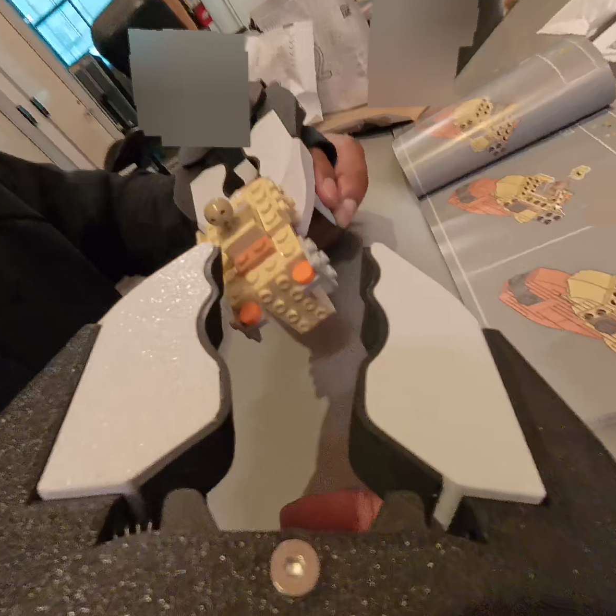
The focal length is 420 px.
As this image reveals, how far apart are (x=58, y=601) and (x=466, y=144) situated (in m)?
0.293

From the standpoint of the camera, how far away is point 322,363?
0.835 feet

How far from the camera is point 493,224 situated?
249 millimetres

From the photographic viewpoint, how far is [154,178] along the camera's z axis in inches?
16.31

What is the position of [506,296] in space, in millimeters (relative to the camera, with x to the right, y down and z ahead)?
(98, -7, 214)

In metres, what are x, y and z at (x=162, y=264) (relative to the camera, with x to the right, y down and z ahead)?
(-0.148, -0.046, 0.416)

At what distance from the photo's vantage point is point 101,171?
422mm

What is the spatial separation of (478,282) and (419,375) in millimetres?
162

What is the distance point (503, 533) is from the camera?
6.1 cm

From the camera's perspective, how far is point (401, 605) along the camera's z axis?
1.96 inches

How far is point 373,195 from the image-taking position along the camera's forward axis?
13.49 inches

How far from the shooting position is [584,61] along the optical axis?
244mm

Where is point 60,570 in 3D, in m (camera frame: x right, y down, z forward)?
(-0.031, 0.032, 0.054)

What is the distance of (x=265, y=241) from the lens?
5.68 inches
